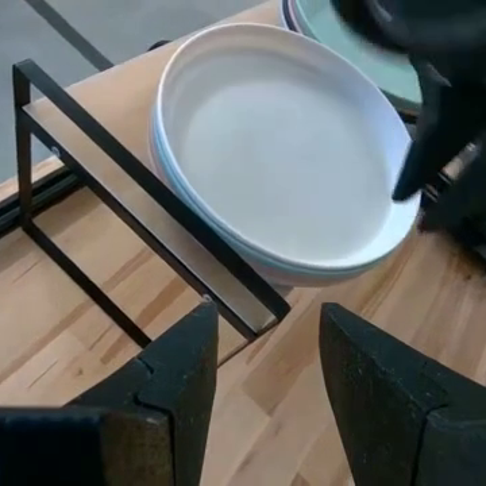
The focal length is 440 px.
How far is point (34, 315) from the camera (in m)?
0.35
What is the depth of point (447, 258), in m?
0.58
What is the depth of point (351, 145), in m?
0.32
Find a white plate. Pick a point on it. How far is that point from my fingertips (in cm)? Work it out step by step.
Where the fingertips would meet: pixel (275, 323), depth: about 11.0 cm
White plate: pixel (284, 135), depth: about 30.0 cm
Forward = object depth - fingertip depth = 30.0 - 11.0 = 19.0 cm
Right of the fingertips: about 2.4 cm
Down from the fingertips: about -9.5 cm
Total distance = sqrt(forward^2 + right^2 + down^2) = sqrt(19.0^2 + 2.4^2 + (-9.5)^2) = 21.4 cm
